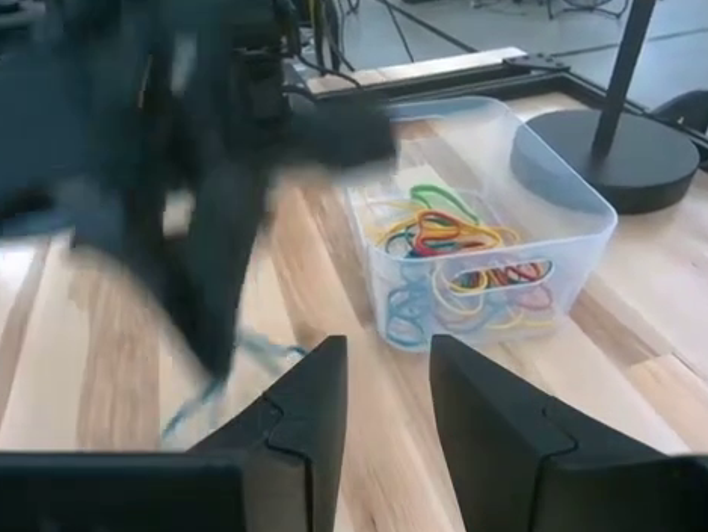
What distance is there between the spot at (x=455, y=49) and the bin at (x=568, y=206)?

319.0 cm

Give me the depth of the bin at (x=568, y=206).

35.7 cm

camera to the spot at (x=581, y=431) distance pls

6.5 cm

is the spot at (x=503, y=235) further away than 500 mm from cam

no

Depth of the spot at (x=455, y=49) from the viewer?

319.8 cm

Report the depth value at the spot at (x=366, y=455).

25.6 cm

